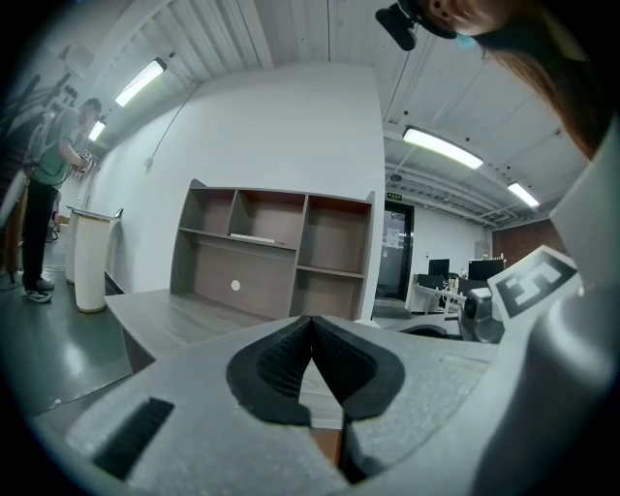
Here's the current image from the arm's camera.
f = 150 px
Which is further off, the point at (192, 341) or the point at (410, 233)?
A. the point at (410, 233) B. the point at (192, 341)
A.
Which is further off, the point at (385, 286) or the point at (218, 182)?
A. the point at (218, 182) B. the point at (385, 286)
B.
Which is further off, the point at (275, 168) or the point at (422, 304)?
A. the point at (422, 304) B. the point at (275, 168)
A.
